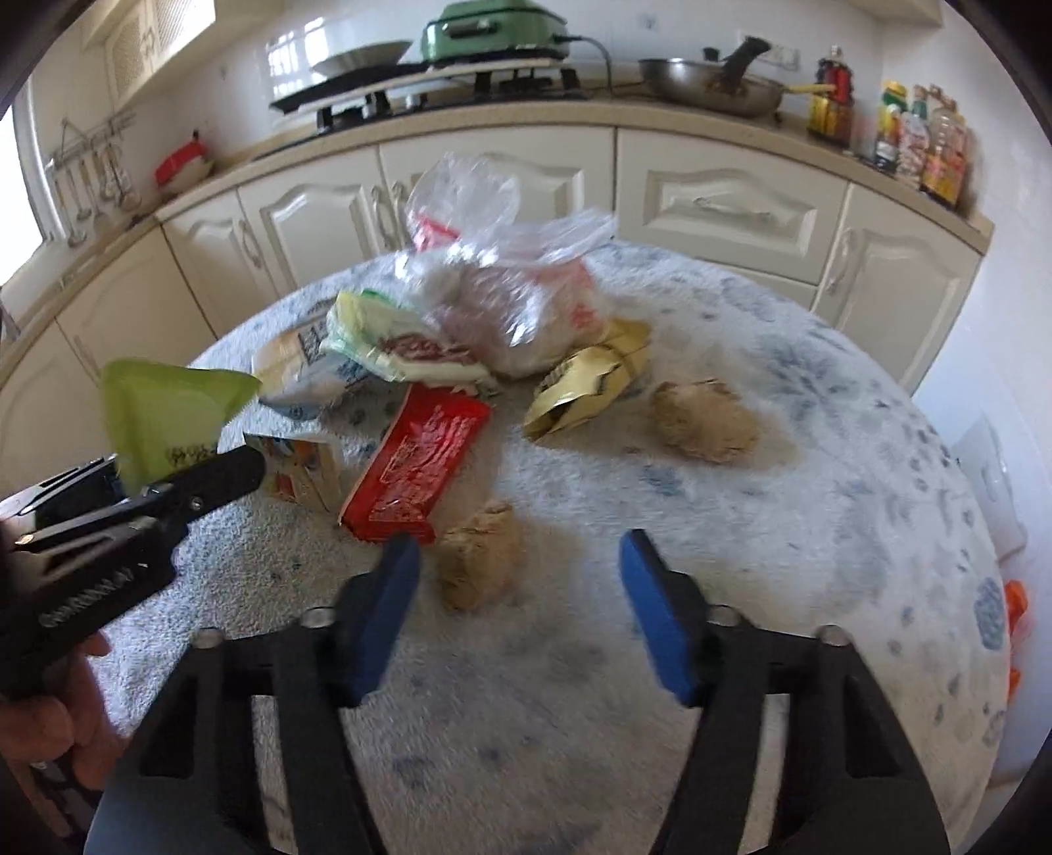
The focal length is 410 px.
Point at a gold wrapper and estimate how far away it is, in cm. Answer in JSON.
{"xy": [592, 385], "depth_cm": 12.7}
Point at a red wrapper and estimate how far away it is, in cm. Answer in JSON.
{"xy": [415, 467], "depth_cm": 14.9}
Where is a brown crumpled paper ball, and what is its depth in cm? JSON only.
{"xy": [484, 566], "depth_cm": 12.3}
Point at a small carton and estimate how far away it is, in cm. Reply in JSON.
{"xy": [300, 471], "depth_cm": 14.4}
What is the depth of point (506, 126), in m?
0.500
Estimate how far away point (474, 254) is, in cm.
15.0
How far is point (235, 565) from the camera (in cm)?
13.4
